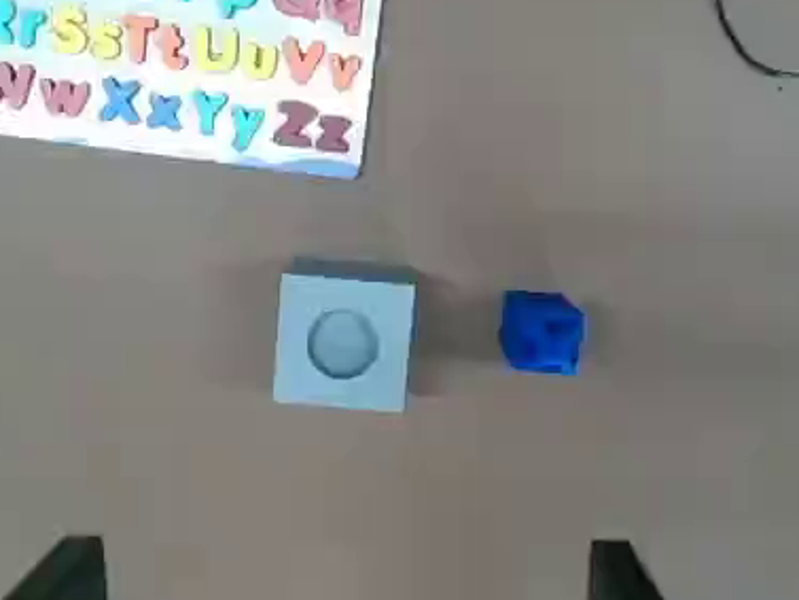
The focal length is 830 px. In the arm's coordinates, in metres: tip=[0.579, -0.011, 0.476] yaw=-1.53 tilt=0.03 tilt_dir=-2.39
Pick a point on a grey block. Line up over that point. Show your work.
Grey block: pixel (344, 338)
Going straight down, the gripper lands at: (381, 256)
Offset right in the image ~ -0.025 m
Offset up in the image ~ -0.048 m
Image right, in the arm's axes = (cos(yaw), sin(yaw)) = (cos(-1.53), sin(-1.53)) = (0.041, -0.999)
Image up, in the arm's axes = (-sin(yaw), cos(yaw)) = (0.999, 0.041)
Move = offset right * image right + offset up * image up = -0.025 * (0.041, -0.999) + (-0.048) * (0.999, 0.041) = (-0.049, 0.023) m
Goal = tip + move = (0.579, -0.011) + (-0.049, 0.023) = (0.530, 0.012) m
Length of the move = sqrt((-0.049)**2 + 0.023**2) = 0.054 m
Lined up already (within 0.02 m)? 0.054 >= 0.02, so no
